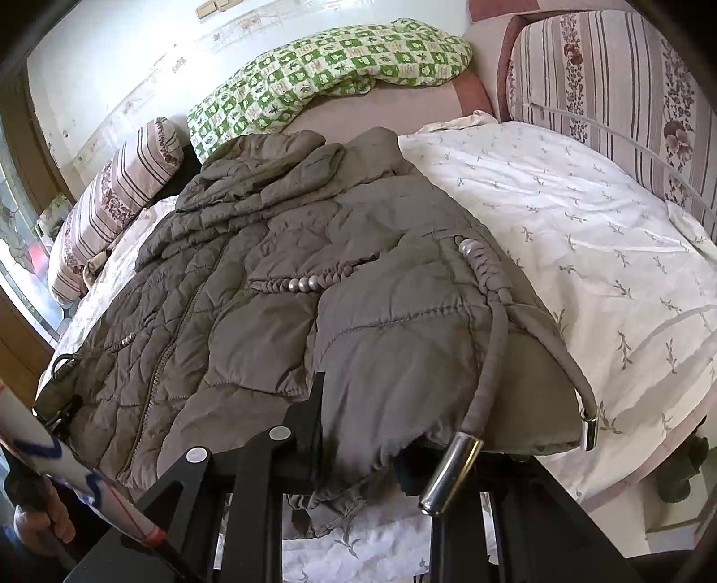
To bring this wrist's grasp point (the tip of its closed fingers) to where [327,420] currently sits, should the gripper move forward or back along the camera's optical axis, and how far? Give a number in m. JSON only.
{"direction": "back", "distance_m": 0.040}

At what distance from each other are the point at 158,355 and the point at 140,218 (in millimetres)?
753

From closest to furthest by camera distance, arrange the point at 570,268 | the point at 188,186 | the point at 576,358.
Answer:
1. the point at 576,358
2. the point at 570,268
3. the point at 188,186

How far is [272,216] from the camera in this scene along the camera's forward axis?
1.136 ft

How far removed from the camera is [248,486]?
2.07 inches

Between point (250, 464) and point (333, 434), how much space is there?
32 millimetres

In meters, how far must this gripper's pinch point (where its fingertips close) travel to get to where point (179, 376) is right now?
0.135

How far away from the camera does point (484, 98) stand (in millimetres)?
516

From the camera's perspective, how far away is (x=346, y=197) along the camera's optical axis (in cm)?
31.4

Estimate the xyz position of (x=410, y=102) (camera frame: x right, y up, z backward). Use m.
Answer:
(0.133, 0.500, -0.528)

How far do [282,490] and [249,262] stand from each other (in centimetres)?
23.6

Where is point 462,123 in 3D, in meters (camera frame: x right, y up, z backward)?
(0.258, 0.444, -0.519)

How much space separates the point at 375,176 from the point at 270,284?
208mm

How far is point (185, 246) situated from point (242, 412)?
0.345 meters

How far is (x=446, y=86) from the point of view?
0.495 m

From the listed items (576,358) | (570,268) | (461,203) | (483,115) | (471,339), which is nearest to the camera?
(471,339)

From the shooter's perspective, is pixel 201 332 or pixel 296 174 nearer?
pixel 201 332

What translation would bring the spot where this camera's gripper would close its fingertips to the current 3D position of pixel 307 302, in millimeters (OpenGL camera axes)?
(-35, 40, -59)

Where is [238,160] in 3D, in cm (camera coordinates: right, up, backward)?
(-19.6, 24.6, -38.4)

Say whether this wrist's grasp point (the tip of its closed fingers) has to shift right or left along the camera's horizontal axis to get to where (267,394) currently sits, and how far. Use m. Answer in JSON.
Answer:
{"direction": "left", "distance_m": 0.049}

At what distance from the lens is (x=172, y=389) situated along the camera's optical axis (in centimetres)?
15.9

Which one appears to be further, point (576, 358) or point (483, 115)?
point (483, 115)

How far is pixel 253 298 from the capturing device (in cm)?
21.1

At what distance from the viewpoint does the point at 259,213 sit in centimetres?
34.5

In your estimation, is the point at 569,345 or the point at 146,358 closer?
the point at 569,345

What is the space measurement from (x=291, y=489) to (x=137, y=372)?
212 mm

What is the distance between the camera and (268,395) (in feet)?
0.457
